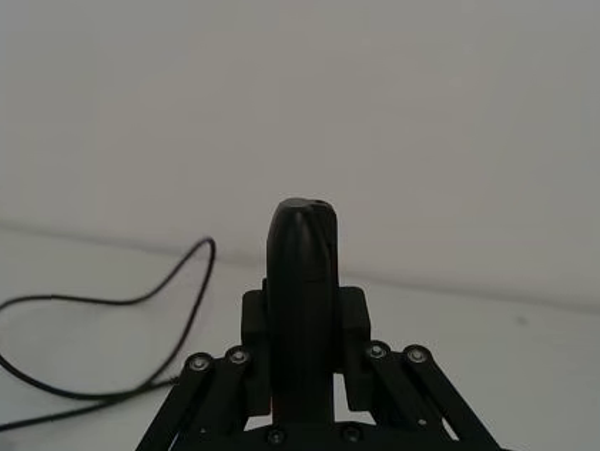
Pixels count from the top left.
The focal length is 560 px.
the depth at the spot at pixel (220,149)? Approximately 19.6 inches
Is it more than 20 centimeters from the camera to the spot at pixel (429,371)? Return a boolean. False
